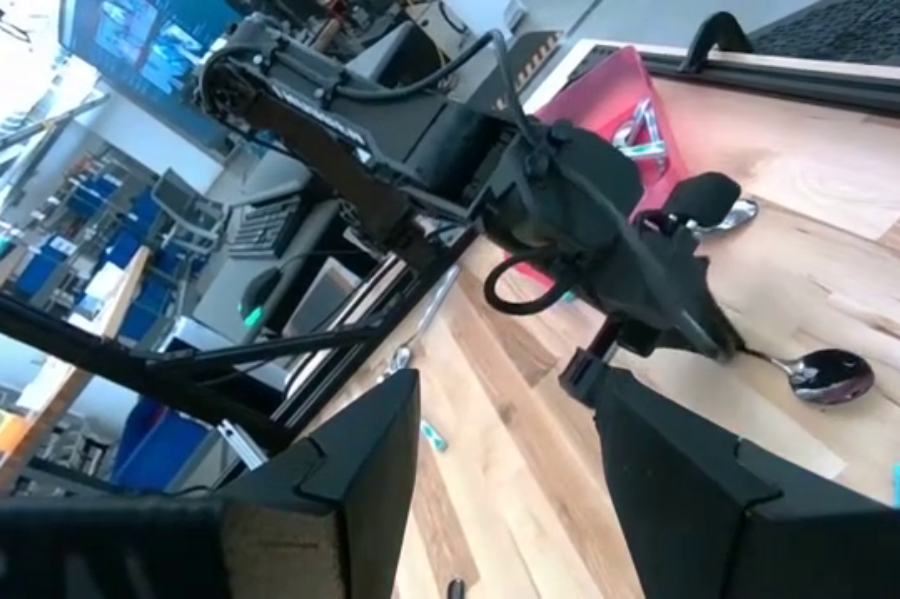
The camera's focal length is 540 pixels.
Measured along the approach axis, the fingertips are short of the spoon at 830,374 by 20 cm.
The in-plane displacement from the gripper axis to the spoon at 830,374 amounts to 22 cm right and 10 cm down.
